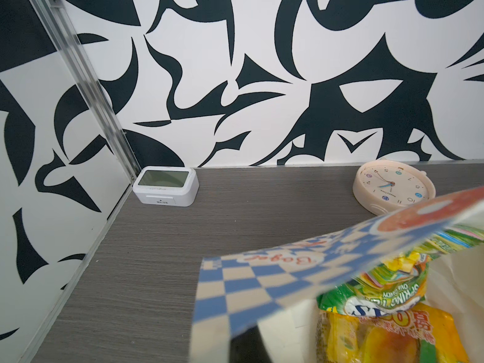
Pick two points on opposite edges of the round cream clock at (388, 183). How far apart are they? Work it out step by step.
Physical span ≈ 13.8 cm
Edges: (354, 195), (424, 172)
Span in pixels = √((424 - 354)² + (195 - 172)²) = 74 px
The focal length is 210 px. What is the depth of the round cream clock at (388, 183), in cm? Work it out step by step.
Distance from the camera = focal length · physical span / span in pixels = 210 · 13.8 / 74 = 39.2 cm
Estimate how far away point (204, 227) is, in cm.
41.6
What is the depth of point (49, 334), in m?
0.312
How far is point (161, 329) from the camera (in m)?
0.298
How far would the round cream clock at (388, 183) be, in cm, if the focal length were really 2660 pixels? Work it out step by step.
Distance from the camera = focal length · physical span / span in pixels = 2660 · 13.8 / 74 = 496.1 cm
